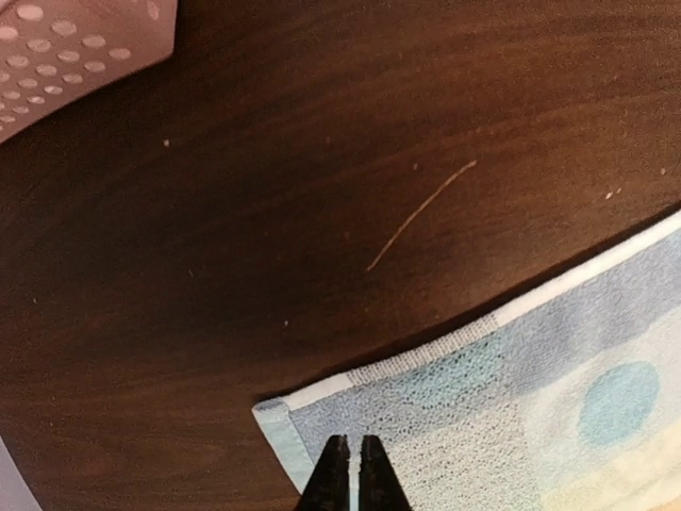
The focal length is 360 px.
Camera distance of the spotted towel at (510, 405)? (Unit: inches) Format: JSON
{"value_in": 5.0}
Camera distance of the spot at pixel (211, 485)? (Unit: inches) Format: JSON
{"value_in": 5.9}
Camera distance of the spot at pixel (223, 87)? (Unit: inches) Format: JSON
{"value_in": 5.0}
Camera distance of the spot at pixel (212, 166)? (Unit: inches) Format: JSON
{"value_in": 5.1}
Camera distance of the spot at pixel (392, 190)? (Unit: inches) Format: JSON
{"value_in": 4.9}
